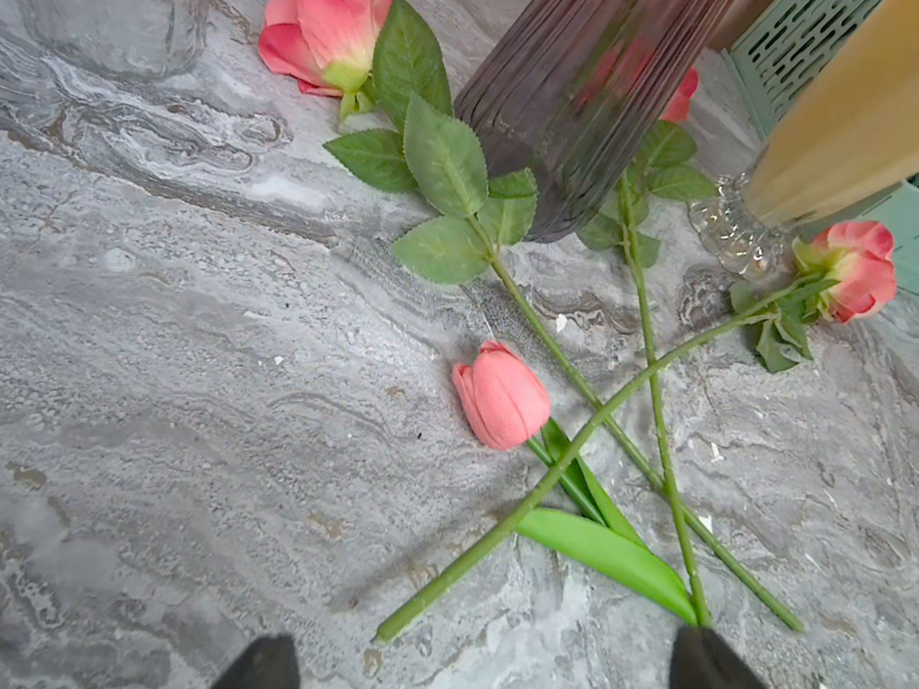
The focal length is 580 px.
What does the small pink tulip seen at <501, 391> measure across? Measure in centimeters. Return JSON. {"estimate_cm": 3}
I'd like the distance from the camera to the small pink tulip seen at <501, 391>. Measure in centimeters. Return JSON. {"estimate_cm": 24}
